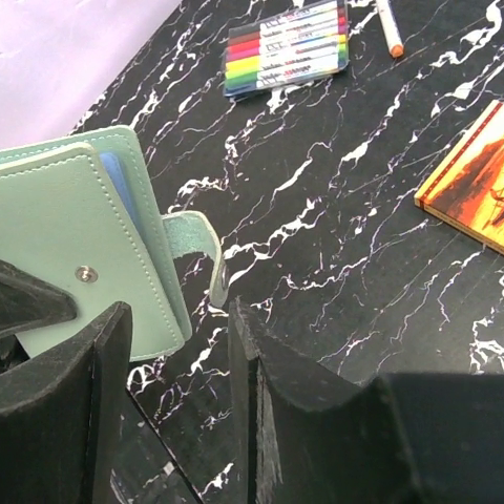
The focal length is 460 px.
**Question:** How far the fingers are from the card holder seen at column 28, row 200? (in inches)
**Answer:** 2.5

